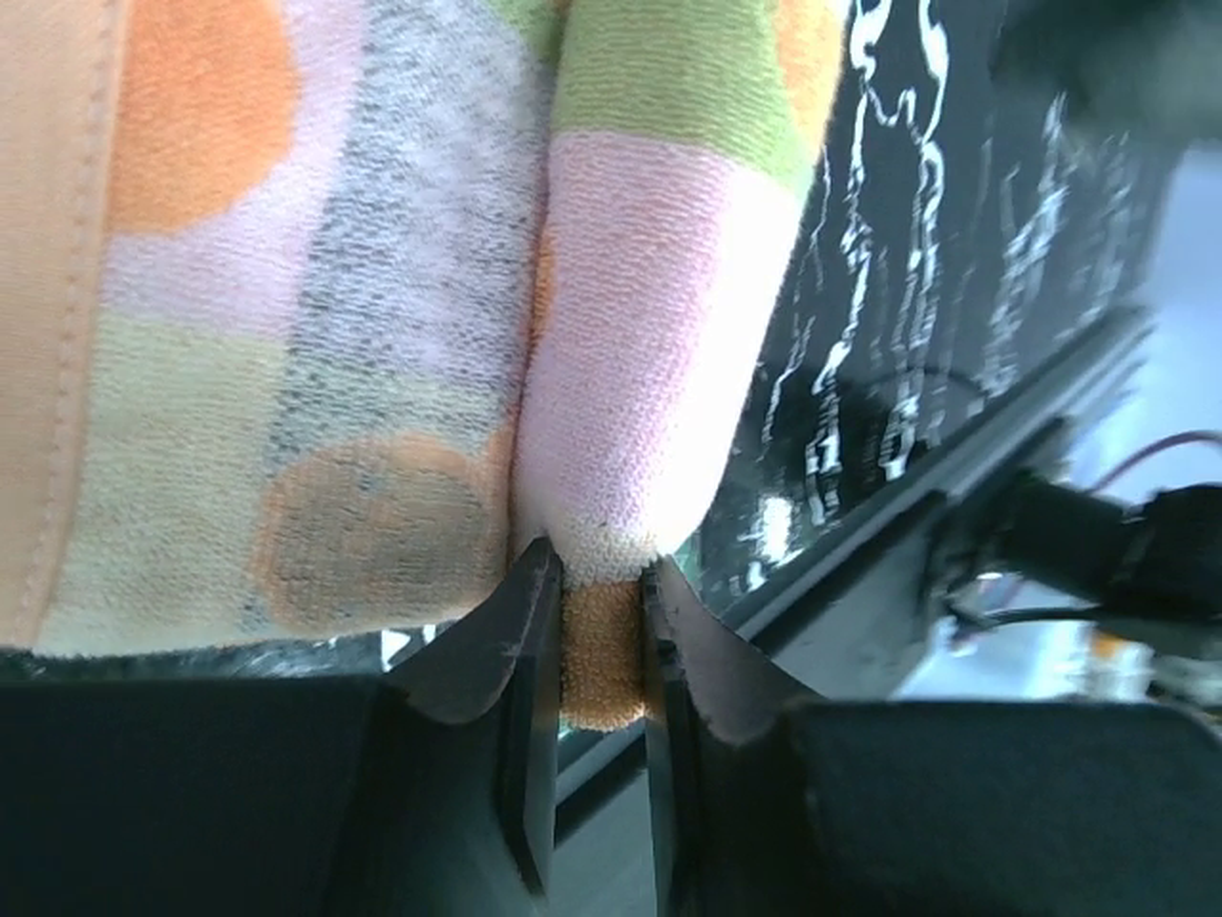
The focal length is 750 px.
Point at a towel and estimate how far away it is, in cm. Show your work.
Position in the image: (443, 258)
Edges: (98, 282), (751, 369)
Size in the image = sqrt((751 - 98)^2 + (369 - 282)^2) = 659 px
Actual size: about 9.7 cm
Distance = focal length * actual size / size in the image = 750 * 9.7 / 659 = 11.0 cm
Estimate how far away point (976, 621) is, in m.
0.480
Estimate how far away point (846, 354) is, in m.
0.270
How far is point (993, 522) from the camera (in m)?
0.426
